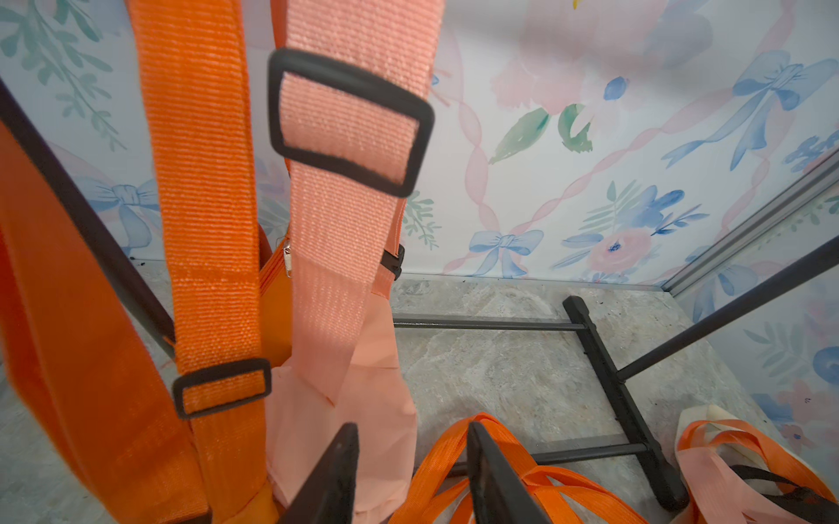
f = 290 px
Input: With y pointing up, when moving the mouse from the orange strap at (424, 506) to the black slider buckle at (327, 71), is the vertical offset positive or negative?
Output: positive
Input: If you crop this photo a little at a time from the bottom edge, which of the orange strap at (424, 506) or the peach strap at (380, 35) gets cut off first?
Output: the orange strap
Input: If a depth image from this camera shows near things brighter, would the orange strap at (424, 506) appear darker than the peach strap at (380, 35)?
Output: yes
